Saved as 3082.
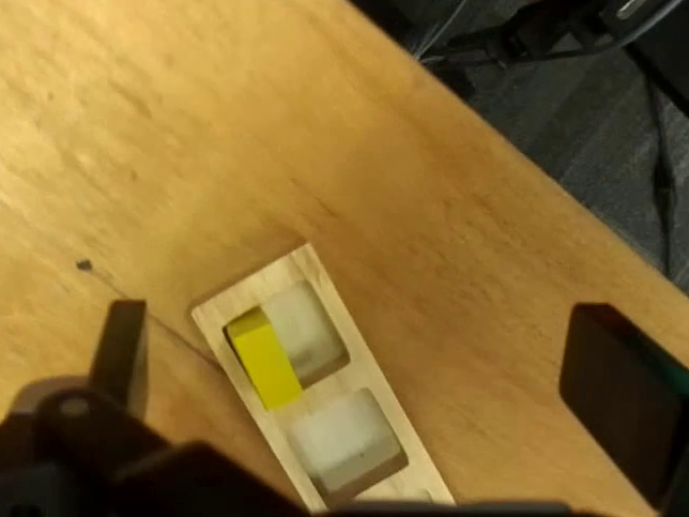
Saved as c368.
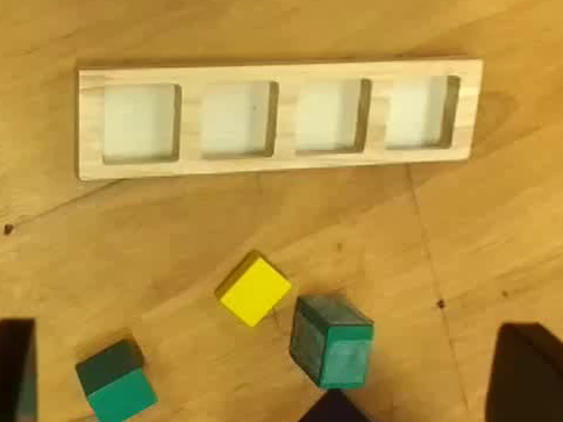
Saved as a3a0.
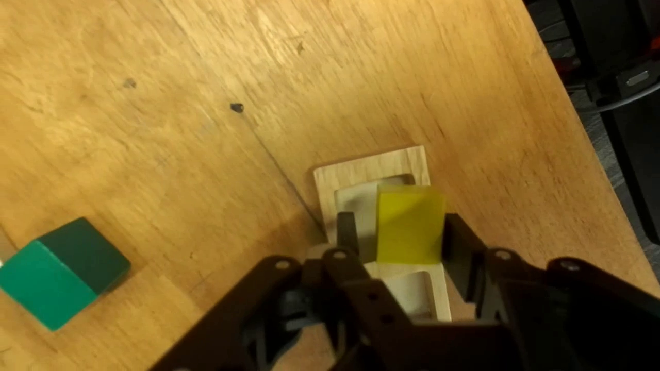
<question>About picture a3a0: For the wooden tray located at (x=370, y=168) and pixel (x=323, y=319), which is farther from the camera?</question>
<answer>the wooden tray located at (x=370, y=168)</answer>
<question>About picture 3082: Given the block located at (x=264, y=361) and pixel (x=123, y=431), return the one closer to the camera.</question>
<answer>pixel (x=123, y=431)</answer>
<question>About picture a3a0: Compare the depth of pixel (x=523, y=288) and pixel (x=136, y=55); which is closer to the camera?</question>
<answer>pixel (x=523, y=288)</answer>
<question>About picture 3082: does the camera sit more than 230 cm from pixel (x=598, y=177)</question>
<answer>no</answer>
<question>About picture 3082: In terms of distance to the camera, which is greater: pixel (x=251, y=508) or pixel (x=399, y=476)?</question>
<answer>pixel (x=399, y=476)</answer>
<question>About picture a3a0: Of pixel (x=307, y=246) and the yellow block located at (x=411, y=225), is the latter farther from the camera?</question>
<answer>no</answer>
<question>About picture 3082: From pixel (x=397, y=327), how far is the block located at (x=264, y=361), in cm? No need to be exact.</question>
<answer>6 cm</answer>
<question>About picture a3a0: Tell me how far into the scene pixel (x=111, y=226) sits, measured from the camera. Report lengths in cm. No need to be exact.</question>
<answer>18 cm</answer>
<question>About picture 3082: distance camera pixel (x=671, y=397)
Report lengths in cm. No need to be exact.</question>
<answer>14 cm</answer>
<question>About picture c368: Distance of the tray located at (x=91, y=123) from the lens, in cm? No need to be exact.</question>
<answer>40 cm</answer>
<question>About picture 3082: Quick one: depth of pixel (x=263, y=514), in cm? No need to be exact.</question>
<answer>9 cm</answer>
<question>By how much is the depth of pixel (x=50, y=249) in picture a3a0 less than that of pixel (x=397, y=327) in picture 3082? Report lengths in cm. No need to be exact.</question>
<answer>18 cm</answer>
